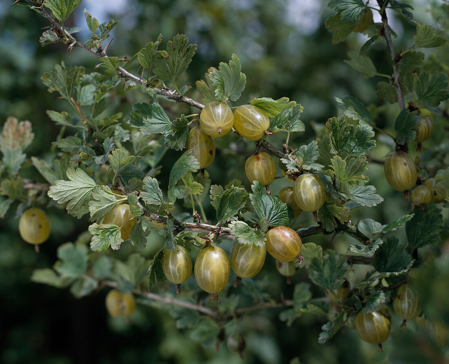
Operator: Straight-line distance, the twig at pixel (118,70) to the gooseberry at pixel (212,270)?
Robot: about 10.7cm
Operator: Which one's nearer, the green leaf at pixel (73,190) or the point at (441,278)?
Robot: the point at (441,278)
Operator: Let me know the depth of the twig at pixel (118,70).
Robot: about 21.0cm
